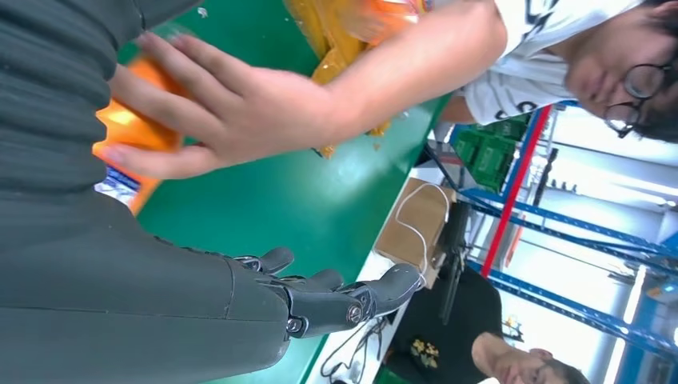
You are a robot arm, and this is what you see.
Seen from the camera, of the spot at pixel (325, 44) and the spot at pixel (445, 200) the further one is the spot at pixel (445, 200).
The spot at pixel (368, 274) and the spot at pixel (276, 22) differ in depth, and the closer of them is the spot at pixel (276, 22).
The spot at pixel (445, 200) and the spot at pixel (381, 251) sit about 204 mm from each other.
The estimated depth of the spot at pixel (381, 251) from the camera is 847 mm.
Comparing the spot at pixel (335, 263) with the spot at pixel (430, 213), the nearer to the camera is the spot at pixel (335, 263).
